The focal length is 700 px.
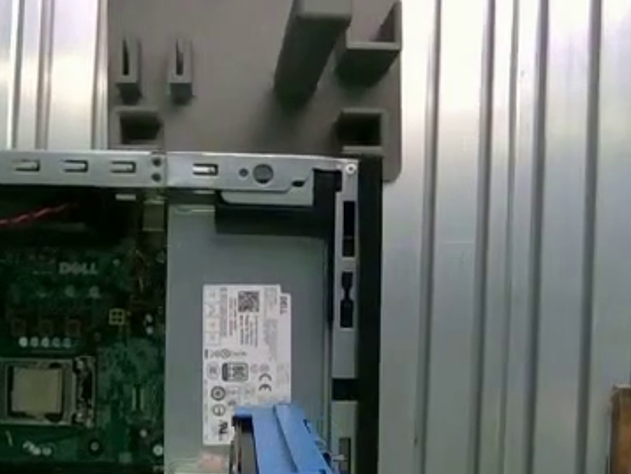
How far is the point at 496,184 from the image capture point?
0.53m

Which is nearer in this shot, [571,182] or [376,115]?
[376,115]

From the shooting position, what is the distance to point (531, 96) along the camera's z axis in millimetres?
536

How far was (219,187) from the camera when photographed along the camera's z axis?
32.5 centimetres

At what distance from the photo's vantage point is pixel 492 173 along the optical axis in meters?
0.53

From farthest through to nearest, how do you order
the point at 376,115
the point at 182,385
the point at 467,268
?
the point at 467,268, the point at 376,115, the point at 182,385

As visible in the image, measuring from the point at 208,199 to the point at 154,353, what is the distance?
171mm

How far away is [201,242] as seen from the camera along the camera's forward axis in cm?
33.5

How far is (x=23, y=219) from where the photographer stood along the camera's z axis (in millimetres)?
314

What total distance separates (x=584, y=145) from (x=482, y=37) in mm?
108

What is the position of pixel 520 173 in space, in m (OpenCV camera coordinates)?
(0.147, -0.044, 0.529)

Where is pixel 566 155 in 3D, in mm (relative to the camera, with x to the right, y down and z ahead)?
(181, -57, 535)

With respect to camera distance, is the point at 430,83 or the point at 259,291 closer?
the point at 259,291

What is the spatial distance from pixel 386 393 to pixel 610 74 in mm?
286

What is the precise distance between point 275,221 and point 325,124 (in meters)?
0.18

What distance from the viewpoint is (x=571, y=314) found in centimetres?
52.2

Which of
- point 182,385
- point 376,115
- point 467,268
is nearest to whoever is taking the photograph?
point 182,385

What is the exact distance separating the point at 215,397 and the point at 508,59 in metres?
0.35

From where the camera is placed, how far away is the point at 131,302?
46.3 cm

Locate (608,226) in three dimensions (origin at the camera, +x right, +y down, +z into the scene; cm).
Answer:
(21.3, -0.6, 53.3)

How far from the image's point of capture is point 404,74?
0.53 m

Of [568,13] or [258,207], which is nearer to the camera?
[258,207]

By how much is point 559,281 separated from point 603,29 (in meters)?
0.19
